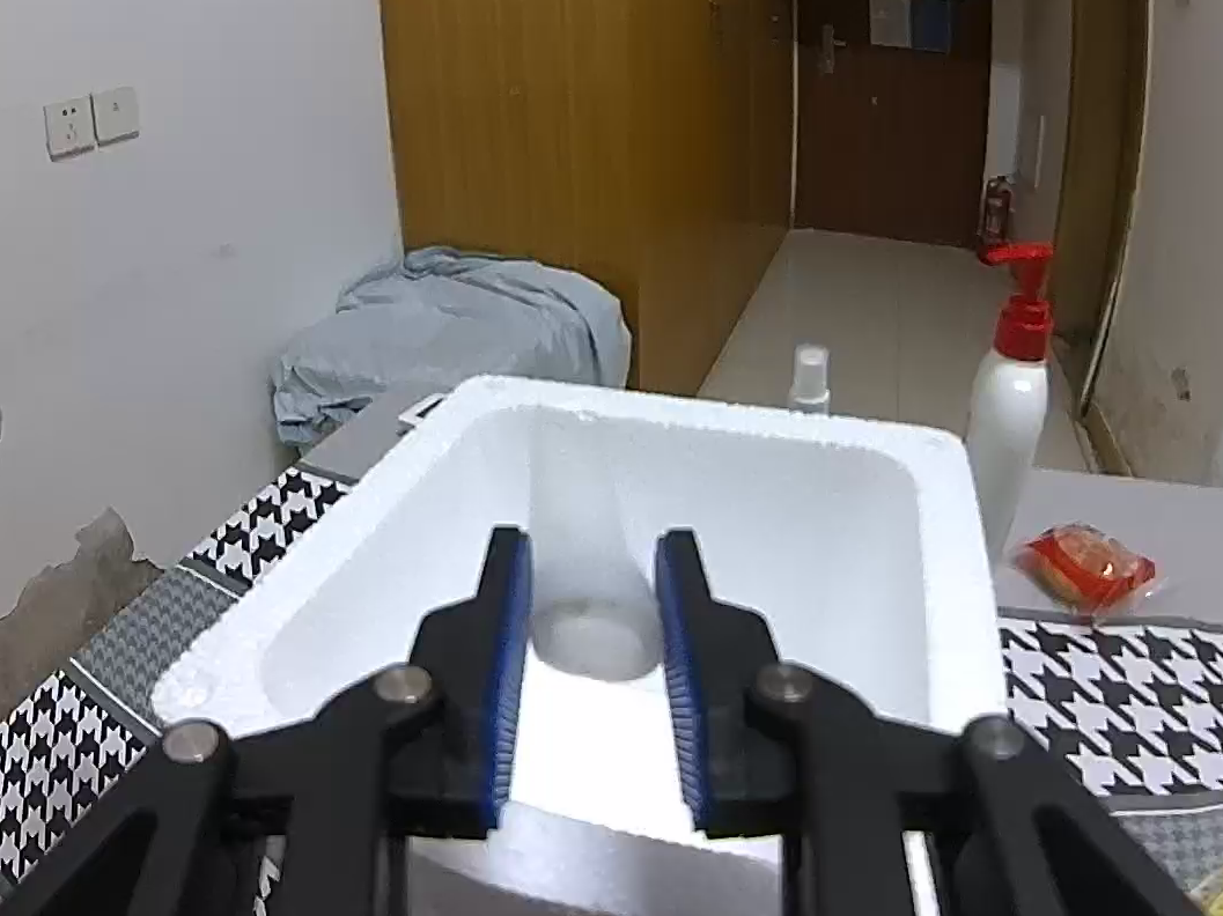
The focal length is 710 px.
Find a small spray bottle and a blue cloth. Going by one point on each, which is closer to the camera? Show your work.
Small spray bottle: pixel (809, 376), depth ≈ 35.0 cm
Blue cloth: pixel (464, 319), depth ≈ 135.3 cm
Comparison: 35.0 < 135.3
Closer: small spray bottle
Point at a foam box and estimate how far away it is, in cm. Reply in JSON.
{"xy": [950, 573], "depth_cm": 15.5}
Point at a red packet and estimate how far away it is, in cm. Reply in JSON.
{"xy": [1088, 563], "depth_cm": 32.4}
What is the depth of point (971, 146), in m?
3.203
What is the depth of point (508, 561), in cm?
10.8
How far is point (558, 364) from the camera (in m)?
1.306
